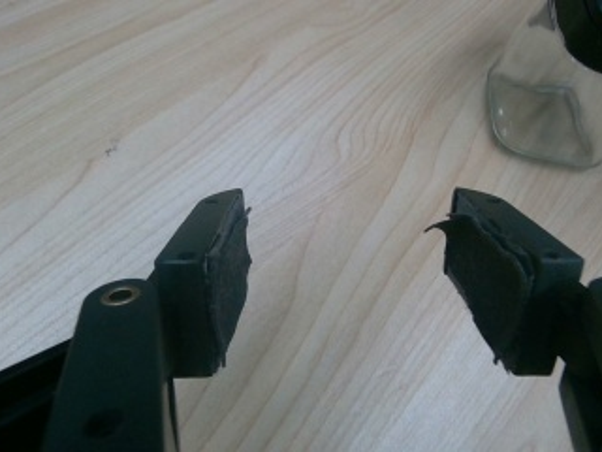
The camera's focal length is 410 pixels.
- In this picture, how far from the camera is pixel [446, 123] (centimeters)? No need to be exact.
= 24
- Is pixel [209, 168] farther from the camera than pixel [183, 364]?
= Yep.
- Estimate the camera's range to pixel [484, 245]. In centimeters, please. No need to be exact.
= 9
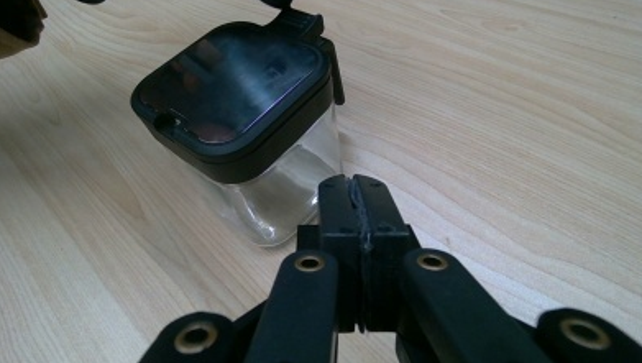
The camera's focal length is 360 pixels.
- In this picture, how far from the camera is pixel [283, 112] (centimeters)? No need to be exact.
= 14
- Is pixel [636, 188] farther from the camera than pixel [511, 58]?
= Nope.
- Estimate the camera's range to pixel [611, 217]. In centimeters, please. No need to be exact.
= 19
